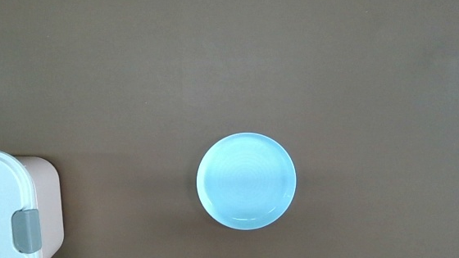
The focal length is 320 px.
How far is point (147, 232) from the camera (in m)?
0.626
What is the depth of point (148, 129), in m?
0.594
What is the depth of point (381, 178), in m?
0.603
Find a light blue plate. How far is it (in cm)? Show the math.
Pixel: (246, 178)
Endpoints: (197, 181), (296, 181)
Span in the image = 296 - 197 = 99 px
Real span ≈ 18.3 cm
Distance from the camera = focal length · real span / span in the image = 320 · 18.3 / 99 = 59.2 cm
